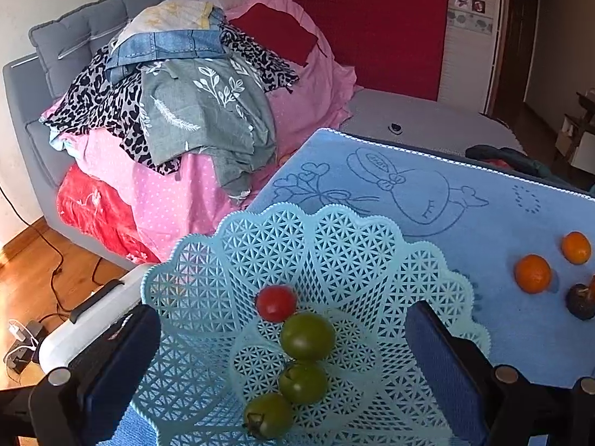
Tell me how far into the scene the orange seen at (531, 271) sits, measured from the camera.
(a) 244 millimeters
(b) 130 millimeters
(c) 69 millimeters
(a)
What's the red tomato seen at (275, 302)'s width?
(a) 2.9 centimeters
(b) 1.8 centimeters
(a)
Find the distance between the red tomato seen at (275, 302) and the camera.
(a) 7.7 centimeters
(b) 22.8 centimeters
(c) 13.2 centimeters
(b)
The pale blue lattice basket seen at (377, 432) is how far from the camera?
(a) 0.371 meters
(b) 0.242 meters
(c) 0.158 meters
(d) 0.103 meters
(c)
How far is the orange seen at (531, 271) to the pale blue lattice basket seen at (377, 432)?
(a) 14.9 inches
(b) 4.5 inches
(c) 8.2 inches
(c)
